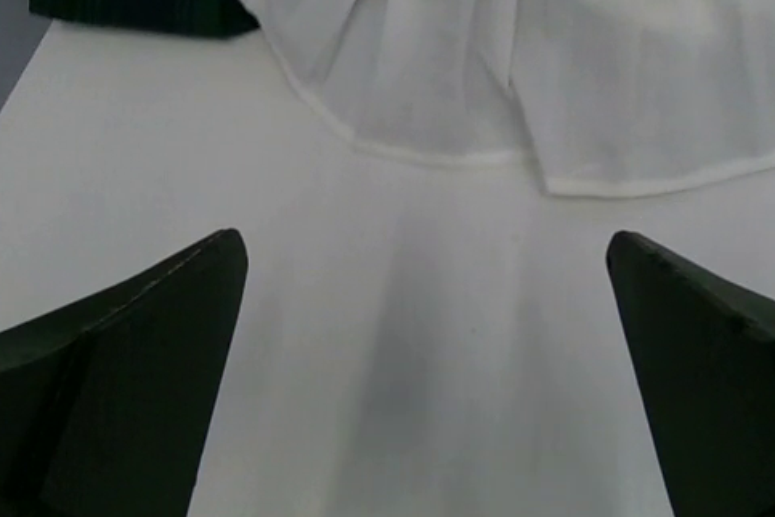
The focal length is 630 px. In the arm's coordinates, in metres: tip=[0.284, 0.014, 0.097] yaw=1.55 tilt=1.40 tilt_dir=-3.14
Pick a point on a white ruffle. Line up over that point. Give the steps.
White ruffle: at (599, 23)
Where the gripper would land: (466, 354)
Error right in the image ~ 0.054 m
Error up in the image ~ 0.102 m
Image right, in the arm's axes = (cos(yaw), sin(yaw)) = (cos(1.55), sin(1.55)) = (0.021, 1.000)
Image up, in the arm's axes = (-sin(yaw), cos(yaw)) = (-1.000, 0.021)
Move = error right * image right + error up * image up = 0.054 * (0.021, 1.000) + 0.102 * (-1.000, 0.021) = (-0.101, 0.056) m
New position = tip + move = (0.284, 0.014) + (-0.101, 0.056) = (0.183, 0.070) m
Distance to move = sqrt((-0.101)**2 + 0.056**2) = 0.115 m
Lined up already (within 0.02 m)? 0.115 >= 0.02, so no
